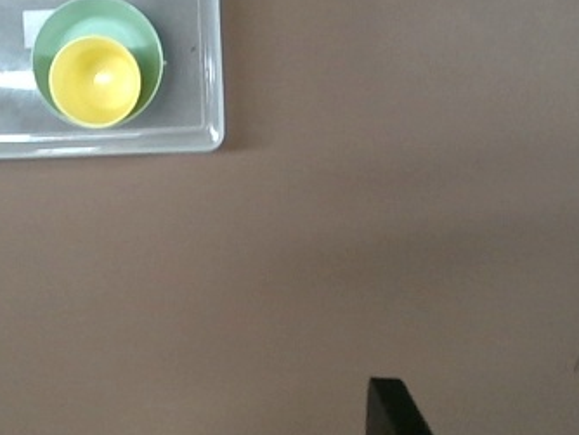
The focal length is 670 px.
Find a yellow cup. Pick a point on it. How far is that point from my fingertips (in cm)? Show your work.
Where the fingertips would meet: at (169, 419), depth: about 16.4 cm
Yellow cup: at (96, 71), depth: about 57.5 cm
Forward = object depth - fingertip depth = 57.5 - 16.4 = 41.1 cm
Right of the fingertips: about -8.9 cm
Down from the fingertips: about -14.2 cm
Total distance = sqrt(forward^2 + right^2 + down^2) = sqrt(41.1^2 + (-8.9)^2 + (-14.2)^2) = 44.4 cm
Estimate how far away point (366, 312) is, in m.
0.677
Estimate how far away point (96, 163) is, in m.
0.662
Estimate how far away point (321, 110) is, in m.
0.660
